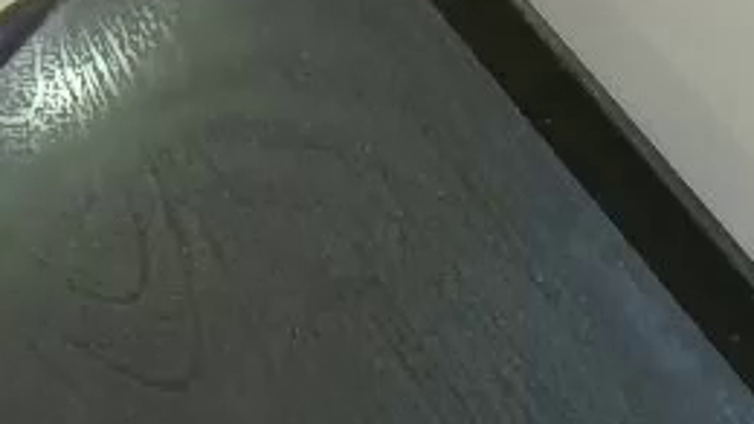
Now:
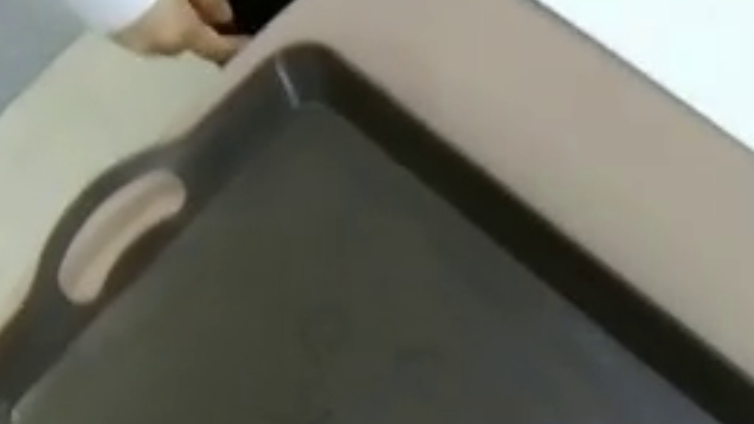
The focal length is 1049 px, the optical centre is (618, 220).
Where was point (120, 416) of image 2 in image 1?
out of view
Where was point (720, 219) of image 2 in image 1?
out of view
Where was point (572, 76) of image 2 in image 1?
out of view
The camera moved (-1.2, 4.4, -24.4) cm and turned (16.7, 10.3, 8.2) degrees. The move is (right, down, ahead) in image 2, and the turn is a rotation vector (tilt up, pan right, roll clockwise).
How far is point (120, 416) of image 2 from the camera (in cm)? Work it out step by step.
Match in image 1: out of view, so can't triangulate
Estimated depth ≈ 46.4 cm
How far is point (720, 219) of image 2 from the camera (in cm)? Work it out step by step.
Match in image 1: out of view, so can't triangulate
Estimated depth ≈ 49.7 cm
